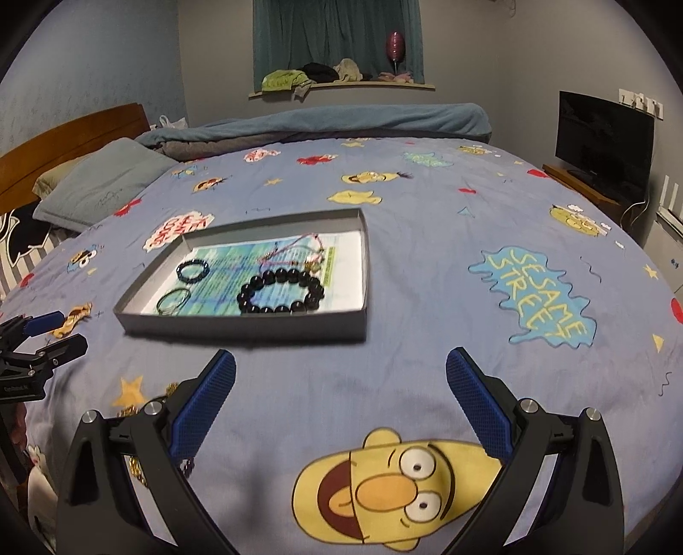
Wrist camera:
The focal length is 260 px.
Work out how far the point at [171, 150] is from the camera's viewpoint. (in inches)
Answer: The point at [171, 150] has a depth from the camera of 41 in.
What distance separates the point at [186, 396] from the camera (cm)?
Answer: The point at [186, 396] sits 7 cm from the camera.
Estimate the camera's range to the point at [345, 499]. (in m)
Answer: The range from the camera to the point at [345, 499] is 0.12 m.
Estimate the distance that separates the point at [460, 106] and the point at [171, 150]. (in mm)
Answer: The real-world distance between the point at [460, 106] and the point at [171, 150] is approximately 1440 mm.
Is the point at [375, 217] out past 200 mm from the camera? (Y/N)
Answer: Y
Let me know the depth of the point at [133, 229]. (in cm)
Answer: The estimated depth of the point at [133, 229] from the camera is 49 cm.
